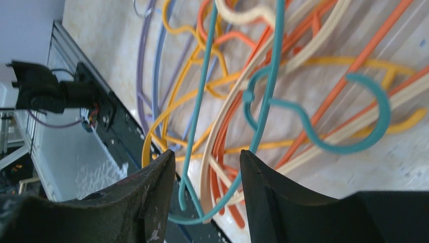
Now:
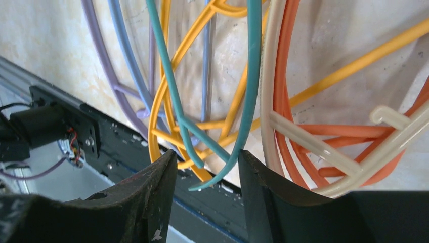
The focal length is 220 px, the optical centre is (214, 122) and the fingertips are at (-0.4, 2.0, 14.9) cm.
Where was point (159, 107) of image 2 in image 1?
[161, 121]
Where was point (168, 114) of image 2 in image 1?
[164, 126]
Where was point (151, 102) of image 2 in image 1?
[157, 114]
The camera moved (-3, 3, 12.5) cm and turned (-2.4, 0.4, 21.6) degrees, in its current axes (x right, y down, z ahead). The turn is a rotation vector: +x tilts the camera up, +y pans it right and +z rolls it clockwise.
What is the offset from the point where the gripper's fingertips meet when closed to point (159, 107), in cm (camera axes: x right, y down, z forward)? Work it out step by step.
Same point in image 1: (161, 121)
Lens distortion: small
With the camera's turn undone = (161, 121) rotated by (2.4, -0.4, -21.6) degrees = (161, 132)
Parallax in y = 132 - 107 = 25 px
Pixels from centre = 132 - 122 = 10 px
Depth = (focal length · move down - pixels from centre · move ahead) / parallax = (220 · 3 - 10 · 12.5) / 25 = (660 - 125) / 25 = 535 / 25 = 21.4 cm
Right of the camera = (x - centre x) · depth / focal length = (159 - 214) · 21.4 / 220 = -5.3 cm
Down from the camera = (y - centre y) · depth / focal length = (107 - 122) · 21.4 / 220 = -1.5 cm
From the fingertips = (right, down, depth) - fingertips = (-5.3, -1.5, 21.4) - (-0.4, 2.0, 14.9) = (-4.9, -3.5, 6.5) cm
Would closing now pinch that exact spot? no
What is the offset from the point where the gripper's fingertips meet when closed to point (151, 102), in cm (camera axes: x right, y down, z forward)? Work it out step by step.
Same point in image 1: (157, 114)
Lens distortion: small
With the camera's turn undone = (157, 114) rotated by (2.4, -0.4, -21.6) degrees = (155, 127)
Parallax in y = 127 - 102 = 25 px
Pixels from centre = 127 - 122 = 5 px
Depth = (focal length · move down - pixels from centre · move ahead) / parallax = (220 · 3 - 5 · 12.5) / 25 = (660 - 62.5) / 25 = 597.5 / 25 = 23.9 cm
Right of the camera ≈ -7.0 cm
Down from the camera ≈ -2.3 cm
From the fingertips = (right, down, depth) - fingertips = (-7.0, -2.3, 23.9) - (-0.4, 2.0, 14.9) = (-6.6, -4.3, 9.0) cm
Would closing now pinch that exact spot? no
